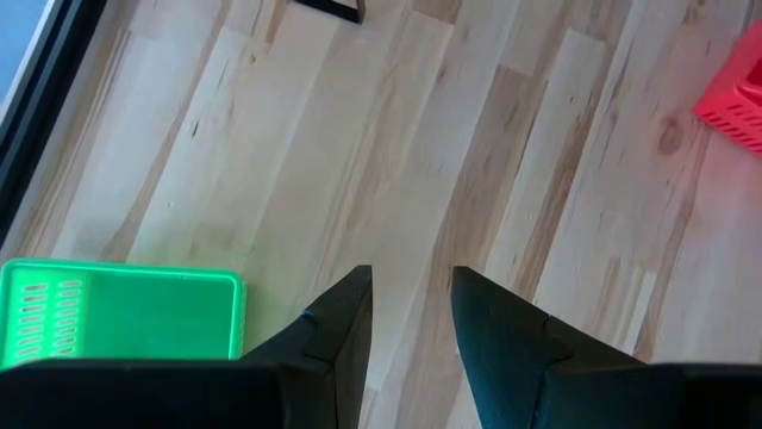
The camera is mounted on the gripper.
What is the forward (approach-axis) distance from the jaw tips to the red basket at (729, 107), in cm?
About 19.4 centimetres
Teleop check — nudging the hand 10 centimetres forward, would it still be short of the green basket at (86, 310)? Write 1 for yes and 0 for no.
1
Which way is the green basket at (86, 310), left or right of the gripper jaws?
Left
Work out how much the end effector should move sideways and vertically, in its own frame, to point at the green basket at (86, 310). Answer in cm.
24.1 centimetres left, 11.3 centimetres down
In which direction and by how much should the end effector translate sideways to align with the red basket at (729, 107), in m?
0.242 metres right
